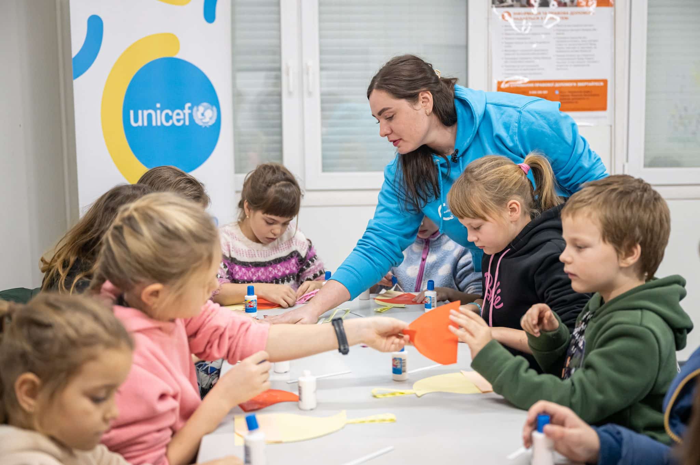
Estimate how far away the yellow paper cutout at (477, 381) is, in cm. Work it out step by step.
Opposite edges: (460, 371), (493, 391)
Actual size ≈ 9.7 cm
Size in the image = √((493 - 460)² + (391 - 371)²) = 39 px
Focal length ≈ 610 px
Depth = focal length · actual size / size in the image = 610 · 9.7 / 39 = 151.7 cm
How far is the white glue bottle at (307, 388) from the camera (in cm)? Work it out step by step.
Opposite edges: (307, 370), (307, 410)
Actual size ≈ 9.3 cm
Size in the image = 410 - 370 = 40 px
Depth = focal length · actual size / size in the image = 610 · 9.3 / 40 = 141.8 cm
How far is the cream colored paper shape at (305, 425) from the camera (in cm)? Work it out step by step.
Opposite edges: (234, 425), (395, 420)
Actual size ≈ 35.1 cm
Size in the image = √((395 - 234)² + (425 - 420)²) = 161 px
Depth = focal length · actual size / size in the image = 610 · 35.1 / 161 = 133.0 cm
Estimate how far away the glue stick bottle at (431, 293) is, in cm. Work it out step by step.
Opposite edges: (430, 279), (430, 310)
Actual size ≈ 12.1 cm
Size in the image = 310 - 279 = 31 px
Depth = focal length · actual size / size in the image = 610 · 12.1 / 31 = 238.1 cm
